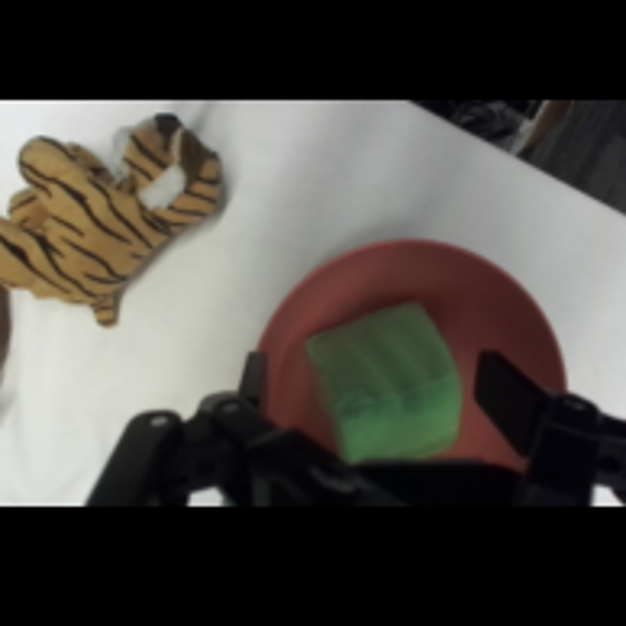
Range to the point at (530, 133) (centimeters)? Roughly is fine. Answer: About 105 centimeters from the camera.
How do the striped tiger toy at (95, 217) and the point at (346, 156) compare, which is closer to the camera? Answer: That would be the striped tiger toy at (95, 217).
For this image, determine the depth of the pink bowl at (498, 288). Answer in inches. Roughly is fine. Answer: I'd say 9 inches.
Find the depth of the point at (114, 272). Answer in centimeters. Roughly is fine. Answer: Roughly 22 centimeters from the viewpoint.
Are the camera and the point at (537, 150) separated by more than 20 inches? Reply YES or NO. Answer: YES.
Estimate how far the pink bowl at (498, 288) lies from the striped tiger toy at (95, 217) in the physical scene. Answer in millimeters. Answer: It's about 223 millimeters.
